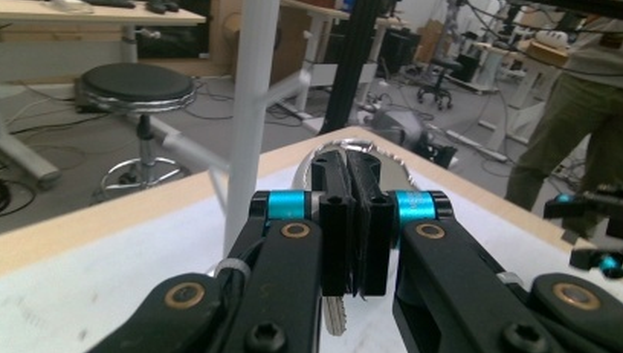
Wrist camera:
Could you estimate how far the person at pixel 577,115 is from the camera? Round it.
About 47in.
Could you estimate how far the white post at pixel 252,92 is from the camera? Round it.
About 8in.
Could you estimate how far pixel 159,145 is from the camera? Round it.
About 66in.
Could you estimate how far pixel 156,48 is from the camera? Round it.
About 94in.
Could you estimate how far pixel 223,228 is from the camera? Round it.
About 15in.
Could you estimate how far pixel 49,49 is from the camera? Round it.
About 56in.
